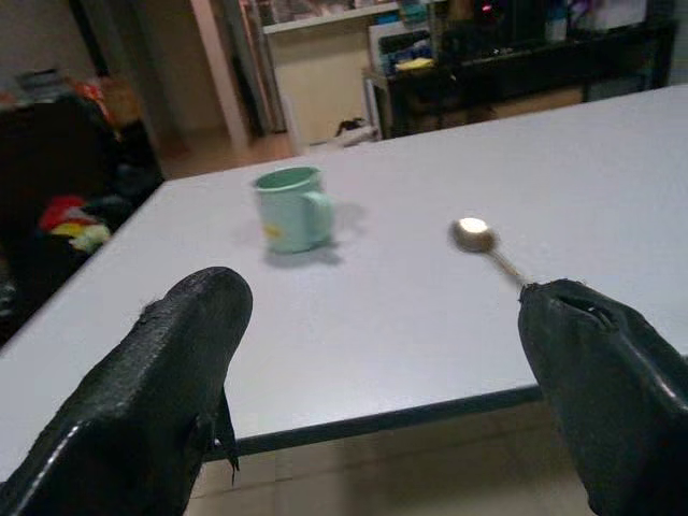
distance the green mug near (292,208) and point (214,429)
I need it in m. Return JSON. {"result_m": 0.358}
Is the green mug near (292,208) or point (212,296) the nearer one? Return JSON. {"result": "point (212,296)"}
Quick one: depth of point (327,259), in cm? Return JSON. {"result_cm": 44.6}
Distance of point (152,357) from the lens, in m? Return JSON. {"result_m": 0.064}
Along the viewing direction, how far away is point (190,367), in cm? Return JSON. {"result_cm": 7.1}
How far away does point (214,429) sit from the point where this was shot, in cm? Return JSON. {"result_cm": 8.3}
